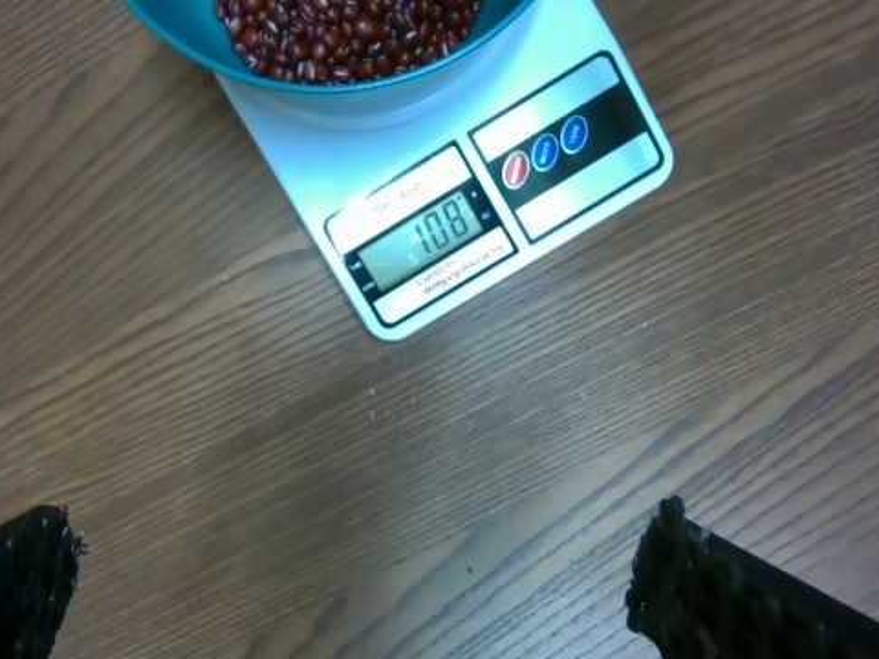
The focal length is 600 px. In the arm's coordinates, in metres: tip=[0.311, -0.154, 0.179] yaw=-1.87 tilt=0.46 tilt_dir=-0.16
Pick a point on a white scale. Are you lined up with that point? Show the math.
White scale: pixel (445, 191)
Spot straight below the gripper: (389, 401)
Gap right in the picture ≈ 0.023 m
Gap up in the picture ≈ 0.094 m
Picture right, in the arm's axes = (cos(yaw), sin(yaw)) = (cos(-1.87), sin(-1.87)) = (-0.295, -0.956)
Picture up, in the arm's axes = (-sin(yaw), cos(yaw)) = (0.956, -0.295)
Move = gap right × picture right + gap up × picture up = 0.023 × (-0.295, -0.956) + 0.094 × (0.956, -0.295) = (0.083, -0.050) m
New position = tip + move = (0.311, -0.154) + (0.083, -0.050) = (0.394, -0.204) m
Distance to move = √(0.083² + (-0.050)²) = 0.097 m
Lined up (within 0.02 m)? 0.097 ≥ 0.02, so no
